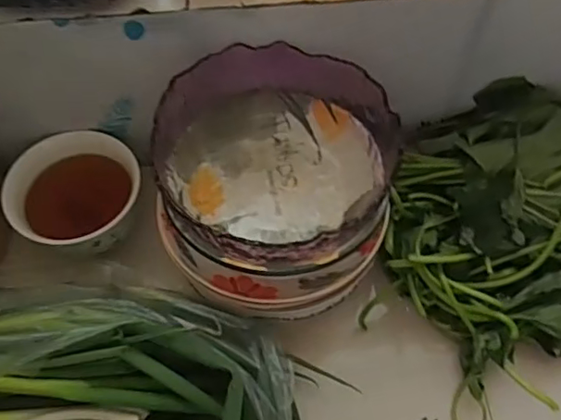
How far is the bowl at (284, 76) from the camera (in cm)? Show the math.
Opposite edges: (151, 151), (399, 151)
Physical size ≈ 21.0 cm
Size in the image = 399 − 151 = 248 px
Focal length ≈ 570 px
Depth = focal length × physical size / size in the image = 570 × 21.0 / 248 = 48.3 cm
